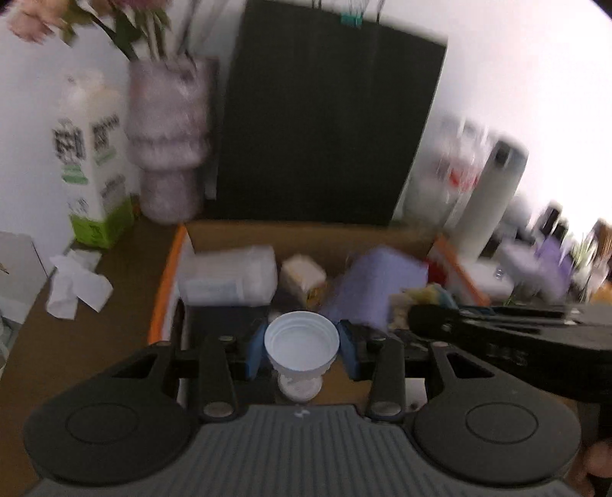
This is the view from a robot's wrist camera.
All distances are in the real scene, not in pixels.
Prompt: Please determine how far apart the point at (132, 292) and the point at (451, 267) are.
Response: That's roughly 389 mm.

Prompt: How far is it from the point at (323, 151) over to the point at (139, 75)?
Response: My estimate is 252 mm.

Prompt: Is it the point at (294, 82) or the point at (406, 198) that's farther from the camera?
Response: The point at (406, 198) is the more distant one.

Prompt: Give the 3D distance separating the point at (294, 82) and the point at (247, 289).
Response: That's roughly 235 mm.

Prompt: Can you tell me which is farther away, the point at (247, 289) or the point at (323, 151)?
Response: My answer is the point at (323, 151).

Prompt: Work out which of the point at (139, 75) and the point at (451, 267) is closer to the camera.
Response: the point at (139, 75)

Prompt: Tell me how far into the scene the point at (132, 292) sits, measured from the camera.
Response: Around 287 mm.

